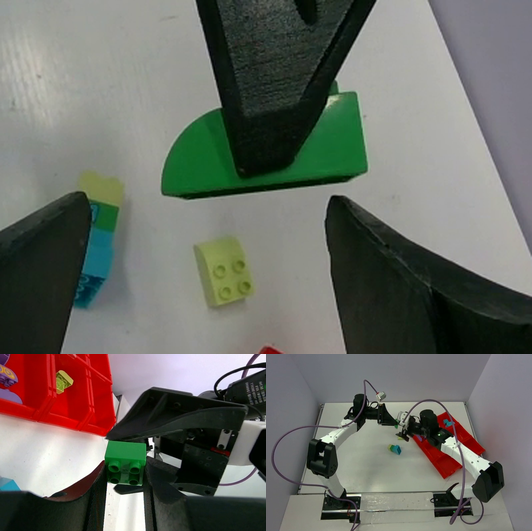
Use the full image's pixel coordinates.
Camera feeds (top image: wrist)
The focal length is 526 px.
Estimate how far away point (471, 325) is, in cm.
6.3
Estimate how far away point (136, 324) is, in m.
0.367
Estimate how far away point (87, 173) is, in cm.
36.3
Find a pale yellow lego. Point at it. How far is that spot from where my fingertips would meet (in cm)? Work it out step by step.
Where the fingertips would meet: at (205, 206), depth ≈ 14.9 cm
Pale yellow lego: at (225, 270), depth ≈ 38.2 cm
Forward = object depth − fingertip depth = 38.2 − 14.9 = 23.3 cm
Right of the fingertips ≈ 0.7 cm
Down from the fingertips ≈ 7.6 cm
Straight-line distance = √(forward² + right² + down²) = √(23.3² + 0.7² + 7.6²) = 24.5 cm
